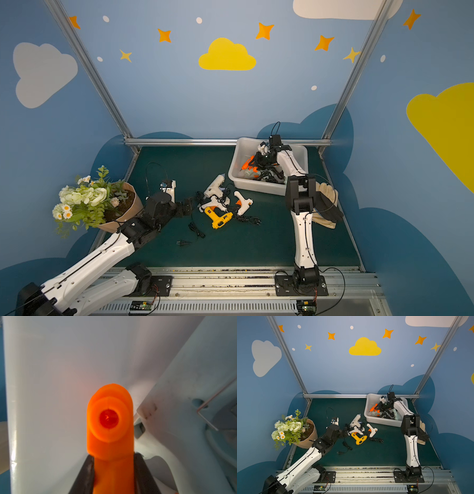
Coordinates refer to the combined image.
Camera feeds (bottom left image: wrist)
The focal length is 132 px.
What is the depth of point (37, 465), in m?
0.139
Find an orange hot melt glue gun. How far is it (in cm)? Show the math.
Position in the image: (109, 419)
Edges: (87, 449), (133, 448)
Apparent size = √((133 - 87)² + (449 - 448)²) = 46 px
Actual size ≈ 2.5 cm
Depth = focal length × actual size / apparent size = 132 × 2.5 / 46 = 7.2 cm
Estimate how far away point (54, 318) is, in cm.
9.7
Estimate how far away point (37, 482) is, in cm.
14.6
